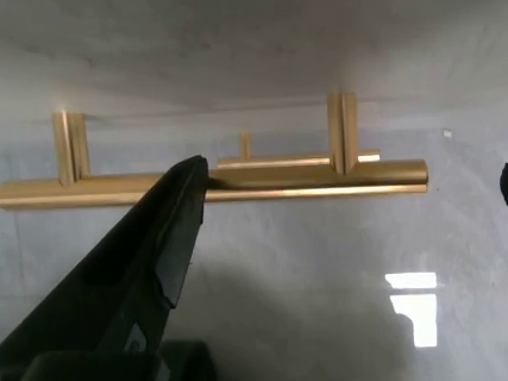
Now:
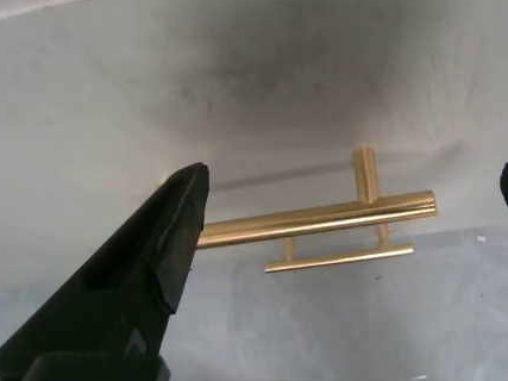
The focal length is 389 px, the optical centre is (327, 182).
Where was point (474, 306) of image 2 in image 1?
[428, 199]
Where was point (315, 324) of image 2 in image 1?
[271, 207]
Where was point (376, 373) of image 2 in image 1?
[328, 253]
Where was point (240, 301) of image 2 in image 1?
hidden
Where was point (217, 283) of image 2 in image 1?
[167, 162]
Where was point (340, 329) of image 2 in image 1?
[296, 213]
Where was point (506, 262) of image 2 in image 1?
[467, 160]
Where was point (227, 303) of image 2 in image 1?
hidden
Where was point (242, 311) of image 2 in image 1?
hidden
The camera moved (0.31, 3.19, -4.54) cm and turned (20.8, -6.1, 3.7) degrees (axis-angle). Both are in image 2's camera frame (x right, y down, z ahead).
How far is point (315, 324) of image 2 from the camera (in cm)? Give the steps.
Same point in image 1: (271, 207)
Lens distortion: small
Corrected for the turn = (271, 207) rotated by (-20.8, 6.1, -3.7) degrees = (317, 361)
Disparity in y = 361 - 324 = 37 px
Pixels from centre = 361 - 182 = 179 px
Depth = (focal length * move down - pixels from centre * move ahead) / disparity = (389 * 3.19 - 179 * (-4.54)) / 37 = (1240.91 - (-812.66)) / 37 = 2053.57 / 37 = 55.5 cm
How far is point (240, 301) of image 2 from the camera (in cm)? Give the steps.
Same point in image 1: hidden, so can't triangulate
Depth ~ 58.0 cm
